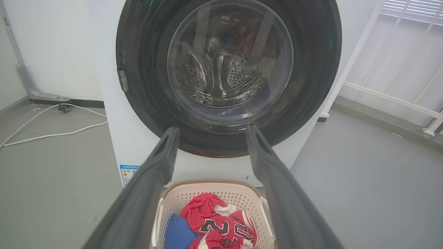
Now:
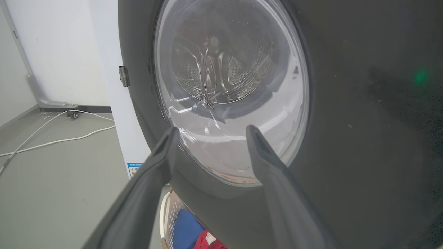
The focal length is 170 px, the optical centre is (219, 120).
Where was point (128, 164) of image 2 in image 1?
[121, 166]
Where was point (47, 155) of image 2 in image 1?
[36, 150]
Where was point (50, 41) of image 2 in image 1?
[43, 30]
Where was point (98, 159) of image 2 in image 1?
[89, 156]
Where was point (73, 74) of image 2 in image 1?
[66, 66]
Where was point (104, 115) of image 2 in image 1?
[97, 110]
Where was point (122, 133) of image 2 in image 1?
[115, 134]
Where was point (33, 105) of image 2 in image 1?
[23, 97]
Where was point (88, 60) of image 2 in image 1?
[82, 52]
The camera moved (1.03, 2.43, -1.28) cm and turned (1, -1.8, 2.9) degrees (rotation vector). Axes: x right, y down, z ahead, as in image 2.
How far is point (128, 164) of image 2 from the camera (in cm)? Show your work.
In image 1: (121, 166)
Lens distortion: small
Without the rotation = (121, 166) rotated by (-1, 1.8, -2.9) degrees = (130, 173)
Shift in y = 173 - 164 = 9 px, too small to triangulate
Depth ≈ 55.8 cm
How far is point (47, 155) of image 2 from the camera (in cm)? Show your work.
In image 1: (36, 150)
Lens distortion: too large to triangulate
Depth ≈ 73.5 cm
